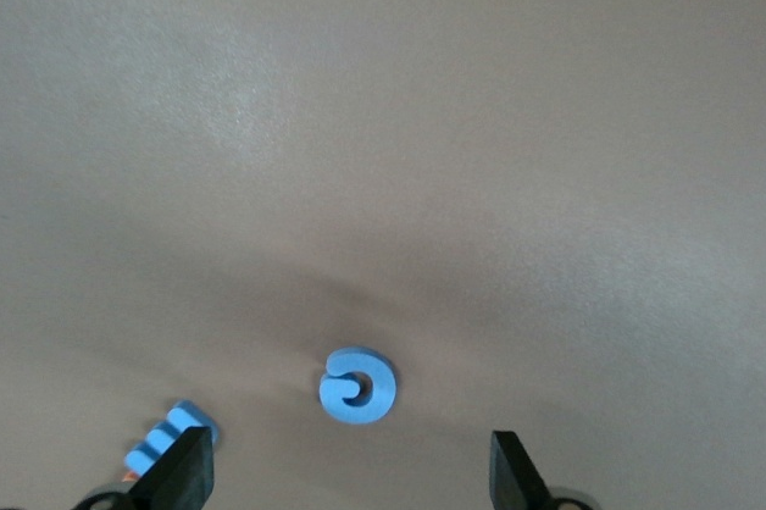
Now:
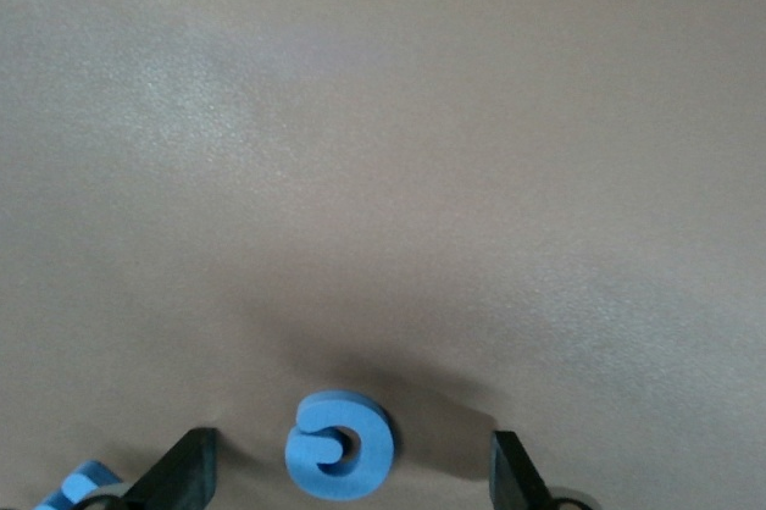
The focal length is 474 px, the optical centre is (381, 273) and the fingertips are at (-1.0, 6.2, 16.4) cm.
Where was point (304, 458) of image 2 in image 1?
[332, 394]
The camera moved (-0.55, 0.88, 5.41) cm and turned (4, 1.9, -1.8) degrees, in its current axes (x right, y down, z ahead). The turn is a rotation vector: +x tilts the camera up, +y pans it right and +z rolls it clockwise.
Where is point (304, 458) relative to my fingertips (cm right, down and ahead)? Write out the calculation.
Match in image 1: (332, 394)
Lens distortion: small
Without the rotation = (332, 394) rotated by (-4, -1.9, 1.8) degrees = (310, 429)
Parallax in y = 429 - 458 = -29 px
Pixels from centre = 429 - 273 = 156 px
Depth = (focal length · move down - pixels from centre · move ahead) / parallax = (474 · 0.88 - 156 · 5.41) / (-29) = (417.12 - 843.96) / (-29) = -426.84 / (-29) = 14.7 cm
Right of the camera = (x - centre x) · depth / focal length = (304 - 381) · 14.7 / 474 = -2.4 cm
Down from the camera = (y - centre y) · depth / focal length = (458 - 273) · 14.7 / 474 = 5.7 cm
From the fingertips = (right, down, depth) - fingertips = (-2.4, 5.7, 14.7) - (-1.0, 6.2, 16.4) = (-1.4, -0.5, -1.7) cm
Is that point where the fingertips would close? yes
